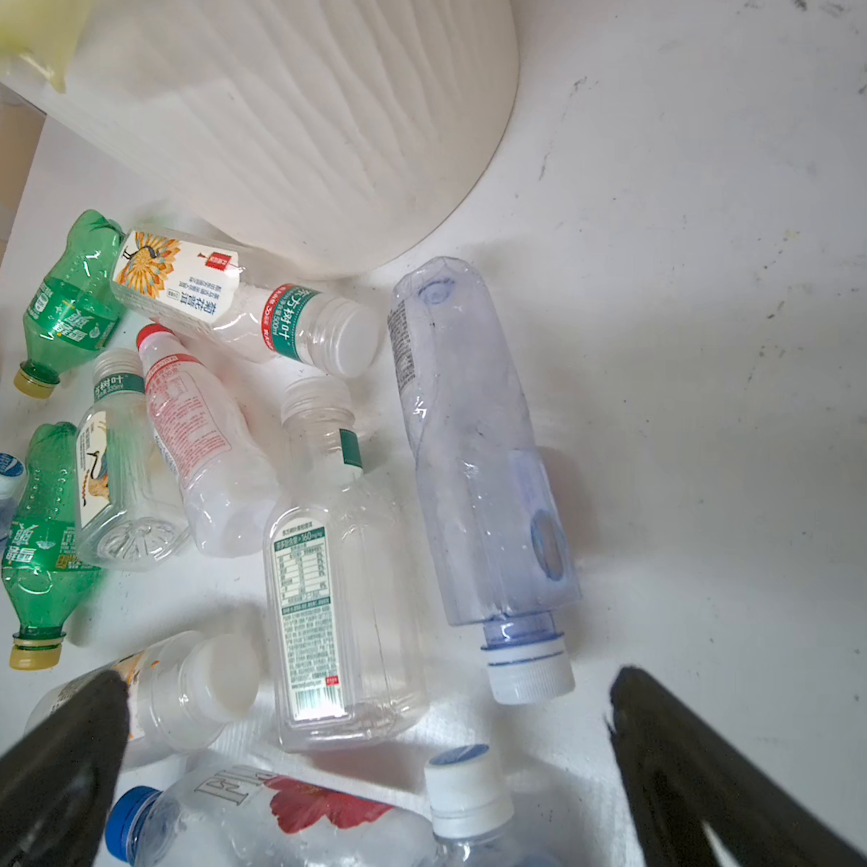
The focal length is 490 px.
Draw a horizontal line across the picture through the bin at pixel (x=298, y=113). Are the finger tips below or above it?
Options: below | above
below
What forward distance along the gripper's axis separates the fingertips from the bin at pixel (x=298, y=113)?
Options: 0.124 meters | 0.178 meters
0.178 meters
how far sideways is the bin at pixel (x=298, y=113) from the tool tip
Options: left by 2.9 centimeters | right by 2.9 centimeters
left by 2.9 centimeters
